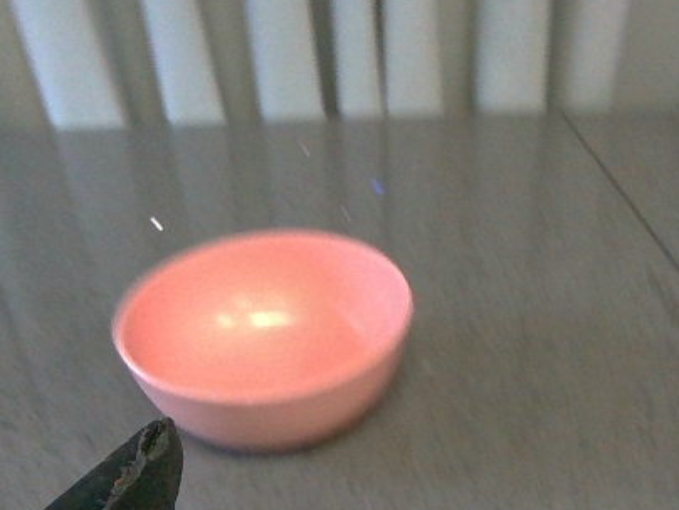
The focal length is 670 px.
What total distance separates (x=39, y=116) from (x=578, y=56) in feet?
1.826

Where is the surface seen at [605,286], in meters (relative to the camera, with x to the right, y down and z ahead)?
(0.161, 0.019, 0.395)

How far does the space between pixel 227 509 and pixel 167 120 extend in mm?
525

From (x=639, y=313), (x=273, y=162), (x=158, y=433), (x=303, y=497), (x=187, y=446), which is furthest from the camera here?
(x=273, y=162)

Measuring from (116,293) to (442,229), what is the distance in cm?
22.3

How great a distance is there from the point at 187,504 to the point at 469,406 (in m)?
0.133

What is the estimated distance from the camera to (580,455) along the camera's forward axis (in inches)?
11.00

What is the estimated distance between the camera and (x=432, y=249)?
44.9 cm

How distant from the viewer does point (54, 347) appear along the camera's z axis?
378 millimetres

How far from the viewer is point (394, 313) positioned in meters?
0.322

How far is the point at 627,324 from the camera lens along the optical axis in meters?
0.361

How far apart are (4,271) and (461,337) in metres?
0.309

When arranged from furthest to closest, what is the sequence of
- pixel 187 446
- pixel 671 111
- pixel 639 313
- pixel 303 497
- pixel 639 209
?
pixel 671 111 → pixel 639 209 → pixel 639 313 → pixel 187 446 → pixel 303 497

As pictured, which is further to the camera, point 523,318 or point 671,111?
point 671,111

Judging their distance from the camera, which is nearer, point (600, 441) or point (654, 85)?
point (600, 441)

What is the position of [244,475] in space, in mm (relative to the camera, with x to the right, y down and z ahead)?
(-40, 94, 285)

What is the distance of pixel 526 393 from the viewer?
318 mm

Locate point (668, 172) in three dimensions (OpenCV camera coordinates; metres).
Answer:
(0.271, -0.068, 0.539)

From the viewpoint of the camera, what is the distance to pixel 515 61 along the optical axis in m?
0.664

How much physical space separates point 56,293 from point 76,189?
0.581 feet

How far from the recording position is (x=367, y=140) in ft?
2.110

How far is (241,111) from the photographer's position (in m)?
0.712
